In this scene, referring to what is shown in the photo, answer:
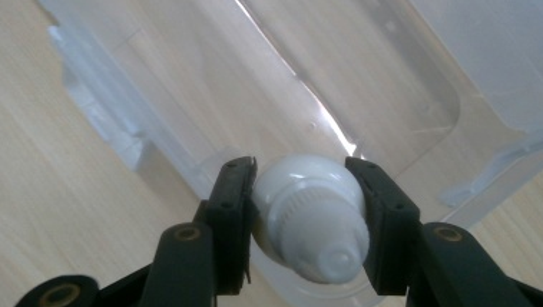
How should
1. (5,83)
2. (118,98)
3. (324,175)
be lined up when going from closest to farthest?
(324,175) → (118,98) → (5,83)

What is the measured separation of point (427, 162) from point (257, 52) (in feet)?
0.520

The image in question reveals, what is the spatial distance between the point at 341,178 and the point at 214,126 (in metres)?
0.169

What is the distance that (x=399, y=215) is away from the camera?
2.88 inches

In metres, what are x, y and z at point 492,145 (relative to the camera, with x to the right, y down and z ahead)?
(0.175, -0.006, 0.247)

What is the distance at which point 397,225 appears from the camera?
0.241ft

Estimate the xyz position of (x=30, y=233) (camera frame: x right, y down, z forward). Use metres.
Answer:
(-0.185, 0.061, 0.234)

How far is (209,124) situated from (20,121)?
0.472 ft

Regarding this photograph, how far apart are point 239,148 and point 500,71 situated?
21.4cm

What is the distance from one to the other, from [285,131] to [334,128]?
3.8 cm

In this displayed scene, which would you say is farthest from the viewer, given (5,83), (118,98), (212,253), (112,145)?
(5,83)

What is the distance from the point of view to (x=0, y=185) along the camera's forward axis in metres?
0.234

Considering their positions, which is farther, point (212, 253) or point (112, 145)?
point (112, 145)

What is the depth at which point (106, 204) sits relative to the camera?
0.237m

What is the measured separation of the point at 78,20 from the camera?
0.773 ft

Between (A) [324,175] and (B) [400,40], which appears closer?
(A) [324,175]

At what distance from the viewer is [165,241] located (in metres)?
0.066

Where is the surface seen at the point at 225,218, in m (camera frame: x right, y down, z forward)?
(-0.011, 0.015, 0.073)

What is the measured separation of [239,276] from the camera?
2.94 inches

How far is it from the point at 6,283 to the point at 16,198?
6.6 centimetres

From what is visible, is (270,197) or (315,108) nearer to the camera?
(270,197)

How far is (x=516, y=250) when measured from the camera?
0.813ft

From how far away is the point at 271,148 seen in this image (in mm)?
241
